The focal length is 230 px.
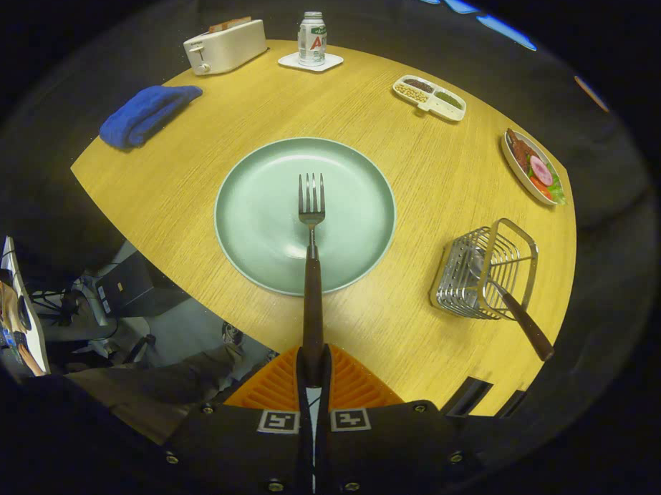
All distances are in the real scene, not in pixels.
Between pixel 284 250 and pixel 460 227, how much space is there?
0.24 meters

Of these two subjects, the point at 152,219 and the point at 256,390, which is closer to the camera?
the point at 256,390

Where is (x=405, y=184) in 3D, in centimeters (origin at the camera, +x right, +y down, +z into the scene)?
(10.5, -9.9, 30.3)

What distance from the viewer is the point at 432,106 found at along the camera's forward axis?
1.139 feet

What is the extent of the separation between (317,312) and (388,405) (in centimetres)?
9.4

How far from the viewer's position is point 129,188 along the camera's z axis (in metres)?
0.27

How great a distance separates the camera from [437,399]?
22.8 centimetres

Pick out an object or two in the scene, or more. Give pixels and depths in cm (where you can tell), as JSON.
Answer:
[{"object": "divided snack tray", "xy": [430, 97], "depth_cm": 35.8}, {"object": "white coaster", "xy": [329, 61]}, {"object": "pale green plate", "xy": [261, 226], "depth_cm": 26.2}, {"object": "wire cutlery holder", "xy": [483, 269]}, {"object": "fork", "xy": [312, 204]}, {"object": "spoon", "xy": [526, 326]}]

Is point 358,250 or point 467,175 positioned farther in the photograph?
point 467,175

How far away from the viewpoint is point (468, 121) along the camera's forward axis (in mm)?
367

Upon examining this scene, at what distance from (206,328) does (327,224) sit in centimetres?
95.5

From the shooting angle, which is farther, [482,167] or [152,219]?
[482,167]

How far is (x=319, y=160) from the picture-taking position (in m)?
0.29

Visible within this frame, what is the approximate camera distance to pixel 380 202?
0.890 feet

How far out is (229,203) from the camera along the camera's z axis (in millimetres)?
255

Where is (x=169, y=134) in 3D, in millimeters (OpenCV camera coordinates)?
(-282, -242, 300)

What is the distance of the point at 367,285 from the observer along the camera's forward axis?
26.2cm

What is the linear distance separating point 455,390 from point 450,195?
32.0 cm
